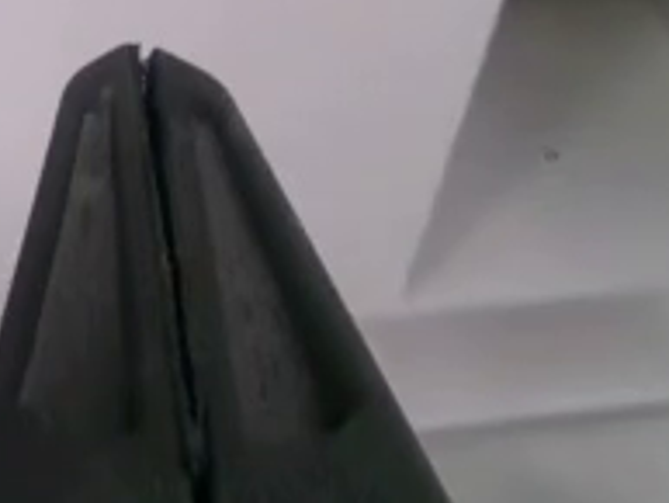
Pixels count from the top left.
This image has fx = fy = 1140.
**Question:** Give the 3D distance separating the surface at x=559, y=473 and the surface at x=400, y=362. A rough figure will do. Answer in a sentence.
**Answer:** The distance separating the surface at x=559, y=473 and the surface at x=400, y=362 is roughly 4 inches.

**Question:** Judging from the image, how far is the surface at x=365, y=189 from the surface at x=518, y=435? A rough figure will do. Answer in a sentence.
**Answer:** The distance separating the surface at x=365, y=189 and the surface at x=518, y=435 is roughly 11 inches.

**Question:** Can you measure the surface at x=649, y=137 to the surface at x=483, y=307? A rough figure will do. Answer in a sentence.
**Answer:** In the real scene, the surface at x=649, y=137 and the surface at x=483, y=307 are separated by 7 inches, point to point.

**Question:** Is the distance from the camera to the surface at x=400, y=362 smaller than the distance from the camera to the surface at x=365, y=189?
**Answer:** No

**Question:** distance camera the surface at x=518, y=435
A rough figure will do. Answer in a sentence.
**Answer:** The camera is separated from the surface at x=518, y=435 by 30 inches.

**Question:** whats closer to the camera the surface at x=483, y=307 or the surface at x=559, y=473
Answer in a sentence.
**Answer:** Looking at the surface at x=483, y=307 and the surface at x=559, y=473, the camera sits closer to the surface at x=483, y=307.

